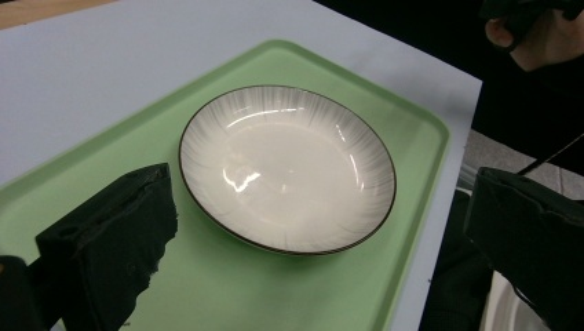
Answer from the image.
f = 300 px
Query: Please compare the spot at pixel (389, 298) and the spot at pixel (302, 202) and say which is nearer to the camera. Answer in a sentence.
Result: Measured from the camera, the closer of the spot at pixel (389, 298) and the spot at pixel (302, 202) is the spot at pixel (389, 298).
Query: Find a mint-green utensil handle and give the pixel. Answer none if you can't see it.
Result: none
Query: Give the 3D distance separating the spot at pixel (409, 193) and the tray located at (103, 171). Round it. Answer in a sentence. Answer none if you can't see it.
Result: Measured point to point, the spot at pixel (409, 193) and the tray located at (103, 171) are 27 centimeters apart.
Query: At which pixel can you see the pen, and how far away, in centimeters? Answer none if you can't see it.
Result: none
